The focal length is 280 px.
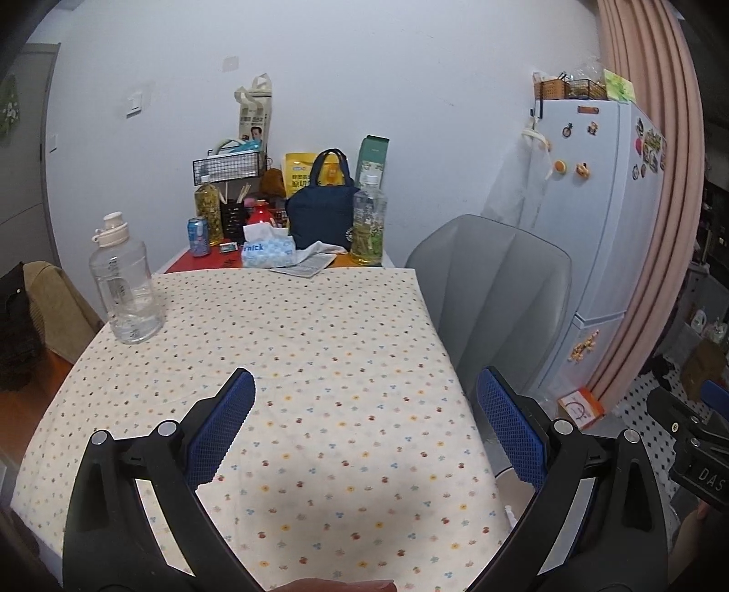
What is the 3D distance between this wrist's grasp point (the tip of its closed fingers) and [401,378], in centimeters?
27.9

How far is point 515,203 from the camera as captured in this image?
3.630 ft

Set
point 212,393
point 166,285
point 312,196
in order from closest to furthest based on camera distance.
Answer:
point 212,393 < point 166,285 < point 312,196

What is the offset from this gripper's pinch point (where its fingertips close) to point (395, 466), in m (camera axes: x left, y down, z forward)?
(-0.035, 0.158, 0.134)

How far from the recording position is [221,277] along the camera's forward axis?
62.2 centimetres

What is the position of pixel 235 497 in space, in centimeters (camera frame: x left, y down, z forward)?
(13.2, 21.1, 20.8)

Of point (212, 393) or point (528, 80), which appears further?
point (528, 80)

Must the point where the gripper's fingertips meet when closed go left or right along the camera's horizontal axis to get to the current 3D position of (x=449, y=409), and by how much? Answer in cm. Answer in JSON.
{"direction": "right", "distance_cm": 11.4}

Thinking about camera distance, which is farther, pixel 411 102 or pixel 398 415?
pixel 411 102

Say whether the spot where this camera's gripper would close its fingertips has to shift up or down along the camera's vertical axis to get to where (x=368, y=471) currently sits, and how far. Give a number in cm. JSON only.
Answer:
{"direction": "down", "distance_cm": 15.8}

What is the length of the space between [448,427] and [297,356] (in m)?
0.242

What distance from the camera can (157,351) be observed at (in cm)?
37.6

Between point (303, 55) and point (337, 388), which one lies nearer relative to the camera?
point (337, 388)

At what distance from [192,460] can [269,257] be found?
637 mm

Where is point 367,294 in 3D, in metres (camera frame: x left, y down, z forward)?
(-0.007, 0.007, 0.598)

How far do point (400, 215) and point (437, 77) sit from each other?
24.70 inches

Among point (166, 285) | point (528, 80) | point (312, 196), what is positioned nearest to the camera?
point (166, 285)

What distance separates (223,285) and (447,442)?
1.814ft

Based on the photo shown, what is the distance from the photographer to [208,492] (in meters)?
0.204

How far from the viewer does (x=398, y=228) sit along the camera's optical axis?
3.809 ft

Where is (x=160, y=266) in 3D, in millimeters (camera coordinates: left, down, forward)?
(947, -119, 1053)

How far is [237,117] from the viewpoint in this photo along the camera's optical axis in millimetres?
844

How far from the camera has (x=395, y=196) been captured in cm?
109.0

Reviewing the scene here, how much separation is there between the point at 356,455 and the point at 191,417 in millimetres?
253

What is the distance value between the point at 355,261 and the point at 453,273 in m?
0.276

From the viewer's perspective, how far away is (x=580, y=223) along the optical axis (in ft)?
2.669

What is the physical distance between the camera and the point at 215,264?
70.4 cm
